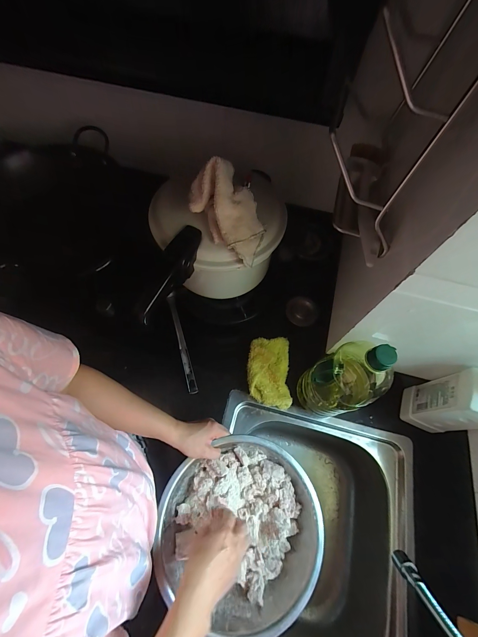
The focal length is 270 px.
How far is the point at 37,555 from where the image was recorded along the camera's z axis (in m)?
0.229

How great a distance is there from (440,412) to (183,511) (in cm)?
50.5

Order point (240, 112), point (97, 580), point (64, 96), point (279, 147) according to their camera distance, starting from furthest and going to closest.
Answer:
point (64, 96) → point (279, 147) → point (240, 112) → point (97, 580)

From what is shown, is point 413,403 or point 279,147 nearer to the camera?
point 413,403

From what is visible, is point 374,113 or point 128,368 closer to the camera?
point 374,113

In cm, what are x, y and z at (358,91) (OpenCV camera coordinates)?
(20.5, -38.9, 45.7)

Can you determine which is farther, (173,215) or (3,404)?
(173,215)

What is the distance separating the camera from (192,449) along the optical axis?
46.6cm

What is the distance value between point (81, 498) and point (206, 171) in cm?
46.3

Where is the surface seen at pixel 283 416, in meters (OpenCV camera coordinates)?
(0.103, 0.227, 0.616)

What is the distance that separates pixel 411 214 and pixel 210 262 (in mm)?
307

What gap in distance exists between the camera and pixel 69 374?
367 millimetres

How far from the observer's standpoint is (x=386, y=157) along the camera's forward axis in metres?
0.506

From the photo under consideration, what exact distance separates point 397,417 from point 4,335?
71.8 cm

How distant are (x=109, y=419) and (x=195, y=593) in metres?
0.255

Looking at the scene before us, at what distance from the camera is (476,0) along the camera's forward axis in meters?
0.314

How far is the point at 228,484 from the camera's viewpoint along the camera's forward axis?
1.613ft

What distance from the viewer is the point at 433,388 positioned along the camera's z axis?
53.3cm

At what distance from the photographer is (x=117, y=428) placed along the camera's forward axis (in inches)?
17.14

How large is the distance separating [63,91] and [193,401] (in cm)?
89.7

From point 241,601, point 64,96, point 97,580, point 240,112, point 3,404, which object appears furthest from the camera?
point 64,96

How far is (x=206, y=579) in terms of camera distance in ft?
1.161

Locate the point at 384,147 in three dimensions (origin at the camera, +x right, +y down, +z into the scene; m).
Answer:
(0.274, -0.322, 0.502)
